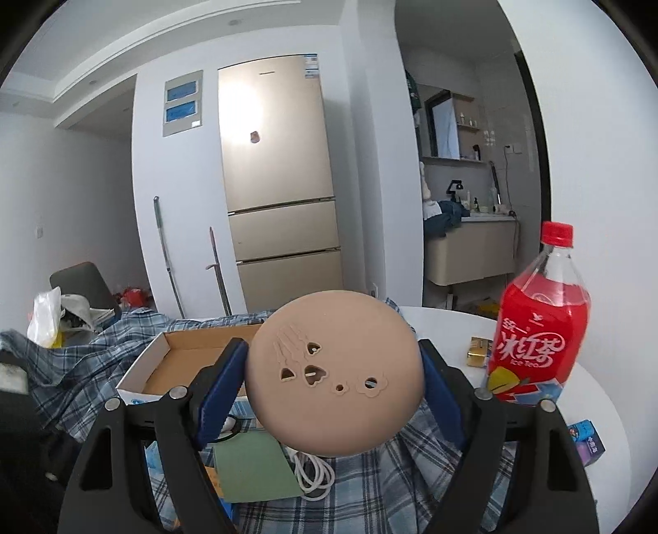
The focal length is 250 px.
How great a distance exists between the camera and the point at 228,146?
3.391 ft

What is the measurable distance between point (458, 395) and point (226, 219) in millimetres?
1759

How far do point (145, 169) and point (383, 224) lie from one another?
1746mm

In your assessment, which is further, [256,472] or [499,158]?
[499,158]

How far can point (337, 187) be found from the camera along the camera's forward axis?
5.407ft

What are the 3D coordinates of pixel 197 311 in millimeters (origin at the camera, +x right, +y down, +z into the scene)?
(-1015, 289, 1763)

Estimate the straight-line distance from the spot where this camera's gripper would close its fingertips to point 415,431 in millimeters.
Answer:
138

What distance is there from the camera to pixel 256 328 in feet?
1.368

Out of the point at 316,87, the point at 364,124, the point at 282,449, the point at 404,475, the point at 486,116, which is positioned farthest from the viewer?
the point at 486,116

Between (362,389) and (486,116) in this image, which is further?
(486,116)

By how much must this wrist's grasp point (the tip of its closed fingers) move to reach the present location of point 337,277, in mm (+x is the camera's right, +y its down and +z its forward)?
(48, -21, 1144)

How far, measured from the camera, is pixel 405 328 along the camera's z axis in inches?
4.06

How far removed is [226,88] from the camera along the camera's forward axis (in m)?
0.935

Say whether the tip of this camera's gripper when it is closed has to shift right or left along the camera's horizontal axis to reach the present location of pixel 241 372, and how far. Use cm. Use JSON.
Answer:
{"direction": "left", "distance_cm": 3.7}

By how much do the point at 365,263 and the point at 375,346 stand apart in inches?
66.82

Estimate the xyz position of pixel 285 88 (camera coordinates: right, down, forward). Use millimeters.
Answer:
(-207, -909, 977)

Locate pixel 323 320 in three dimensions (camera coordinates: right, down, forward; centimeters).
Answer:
(-0.2, 2.0, 10.6)

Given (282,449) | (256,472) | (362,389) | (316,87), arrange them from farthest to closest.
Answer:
(316,87) > (282,449) > (256,472) > (362,389)

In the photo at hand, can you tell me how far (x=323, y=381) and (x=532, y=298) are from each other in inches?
6.57

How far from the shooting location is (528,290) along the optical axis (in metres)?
0.153

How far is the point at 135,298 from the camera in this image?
7.721 feet

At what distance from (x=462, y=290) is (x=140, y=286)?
396.6cm

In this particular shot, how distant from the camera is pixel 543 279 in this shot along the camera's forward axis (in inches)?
6.09

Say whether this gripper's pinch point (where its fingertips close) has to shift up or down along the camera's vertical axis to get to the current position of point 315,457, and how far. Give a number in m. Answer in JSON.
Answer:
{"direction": "down", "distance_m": 0.130}

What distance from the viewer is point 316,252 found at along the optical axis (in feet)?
4.039

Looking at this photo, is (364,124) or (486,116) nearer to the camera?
(364,124)

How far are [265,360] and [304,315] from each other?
26 mm
